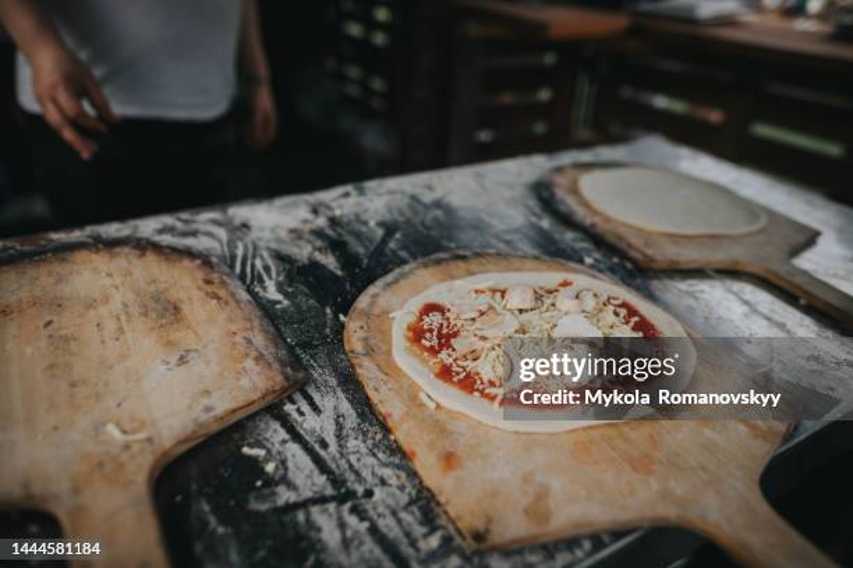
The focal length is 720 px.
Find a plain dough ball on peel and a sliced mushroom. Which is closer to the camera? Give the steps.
Plain dough ball on peel: at (668, 202), depth ≈ 110.7 cm
Sliced mushroom: at (574, 327), depth ≈ 77.9 cm
Comparison: 77.9 < 110.7
Answer: sliced mushroom
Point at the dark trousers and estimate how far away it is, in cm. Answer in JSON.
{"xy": [133, 169], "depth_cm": 112.3}
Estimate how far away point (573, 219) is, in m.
1.059
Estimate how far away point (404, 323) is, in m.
0.796
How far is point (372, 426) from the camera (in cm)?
67.9
